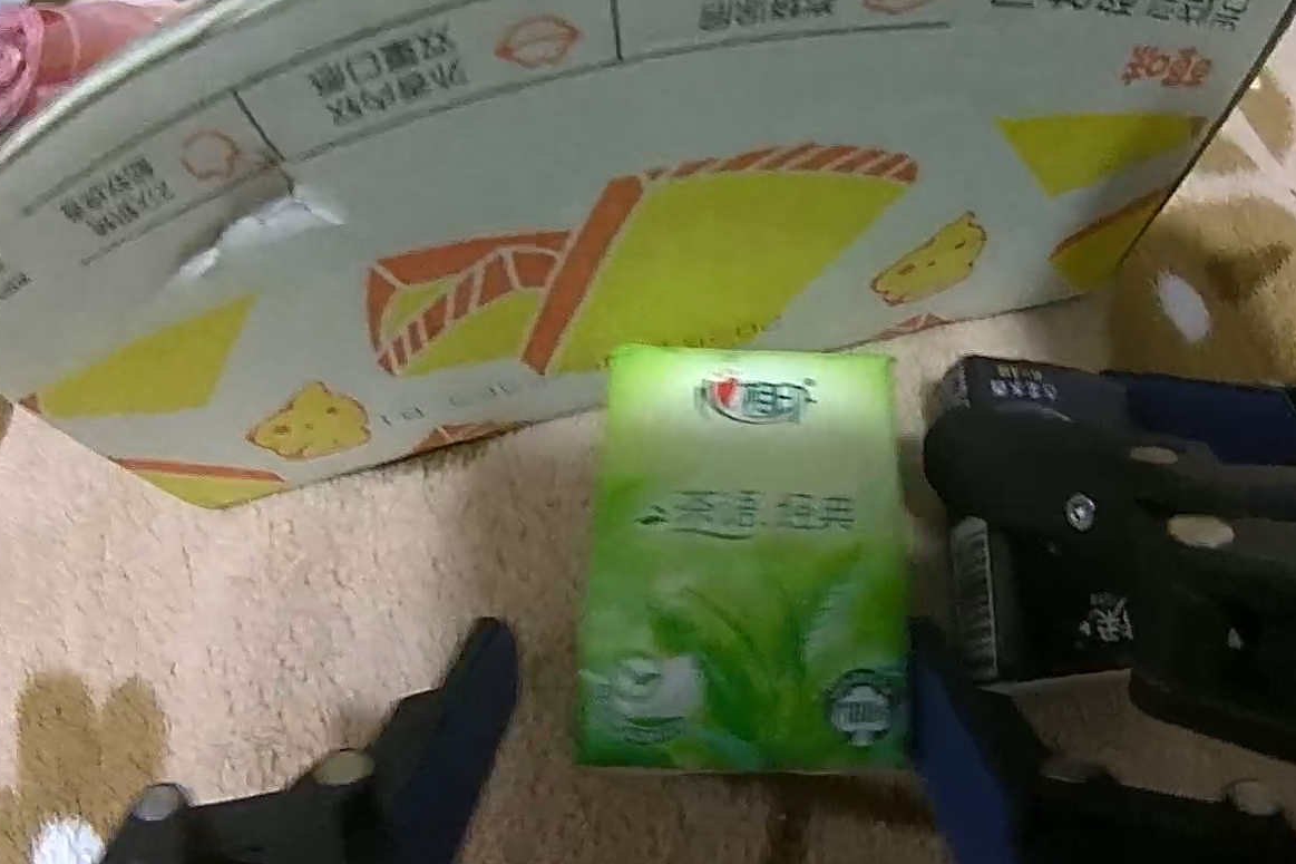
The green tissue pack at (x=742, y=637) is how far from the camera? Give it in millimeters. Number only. 103
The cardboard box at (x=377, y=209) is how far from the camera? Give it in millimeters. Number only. 76
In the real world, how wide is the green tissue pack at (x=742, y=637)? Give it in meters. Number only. 0.050
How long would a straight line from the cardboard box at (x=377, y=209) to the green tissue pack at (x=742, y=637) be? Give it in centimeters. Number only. 8.0
